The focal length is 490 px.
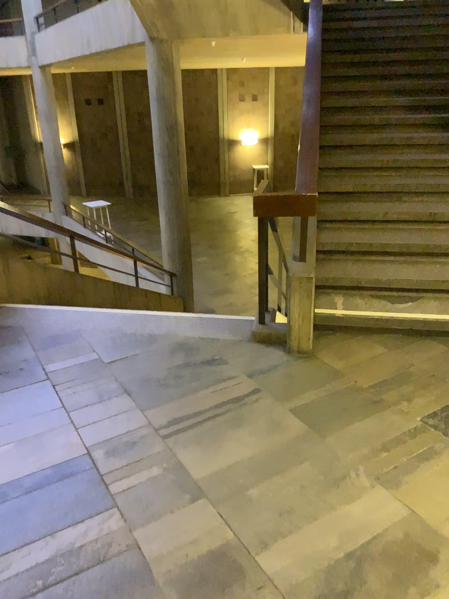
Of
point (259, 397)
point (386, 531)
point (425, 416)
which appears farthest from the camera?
point (259, 397)

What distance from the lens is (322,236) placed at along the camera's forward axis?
3.72m

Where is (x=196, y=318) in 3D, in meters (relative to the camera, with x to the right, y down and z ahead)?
(-0.18, 0.17, 3.34)

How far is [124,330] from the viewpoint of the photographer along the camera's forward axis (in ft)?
10.5

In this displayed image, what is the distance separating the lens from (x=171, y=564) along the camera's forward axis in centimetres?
161

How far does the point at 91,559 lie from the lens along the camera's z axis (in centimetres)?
163

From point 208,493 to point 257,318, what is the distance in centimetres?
138

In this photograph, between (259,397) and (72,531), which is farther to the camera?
(259,397)

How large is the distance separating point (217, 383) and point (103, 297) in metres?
1.85

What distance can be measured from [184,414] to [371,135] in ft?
10.9

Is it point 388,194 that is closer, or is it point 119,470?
point 119,470

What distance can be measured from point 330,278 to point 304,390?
43.4 inches

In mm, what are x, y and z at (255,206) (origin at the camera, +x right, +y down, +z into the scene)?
(168, -467, 2656)

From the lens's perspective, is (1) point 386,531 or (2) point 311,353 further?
(2) point 311,353

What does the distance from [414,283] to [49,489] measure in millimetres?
2496

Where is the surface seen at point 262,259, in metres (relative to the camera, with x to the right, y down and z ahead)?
(0.23, -0.20, 2.94)

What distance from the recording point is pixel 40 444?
217cm

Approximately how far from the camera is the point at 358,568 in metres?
1.58

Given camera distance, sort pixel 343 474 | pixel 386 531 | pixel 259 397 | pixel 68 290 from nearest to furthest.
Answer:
pixel 386 531
pixel 343 474
pixel 259 397
pixel 68 290

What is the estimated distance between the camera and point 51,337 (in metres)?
3.12

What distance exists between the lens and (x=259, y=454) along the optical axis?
2082mm

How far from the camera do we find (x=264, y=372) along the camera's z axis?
8.82 ft

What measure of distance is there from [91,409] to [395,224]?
2577 mm
